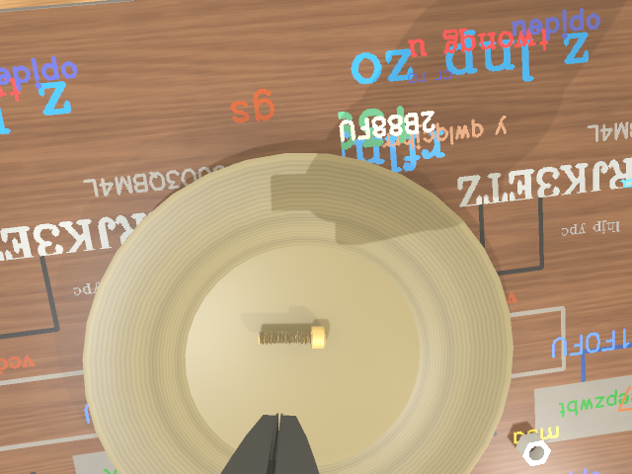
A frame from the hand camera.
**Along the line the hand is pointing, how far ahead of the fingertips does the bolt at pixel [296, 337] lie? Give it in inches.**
4 inches

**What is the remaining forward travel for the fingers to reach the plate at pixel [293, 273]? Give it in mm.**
118 millimetres

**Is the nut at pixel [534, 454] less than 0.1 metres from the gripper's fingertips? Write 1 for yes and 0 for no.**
0

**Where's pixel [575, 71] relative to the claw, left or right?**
Right

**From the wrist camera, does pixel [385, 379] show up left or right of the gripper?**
Right

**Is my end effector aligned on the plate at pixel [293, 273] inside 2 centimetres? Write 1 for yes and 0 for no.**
1

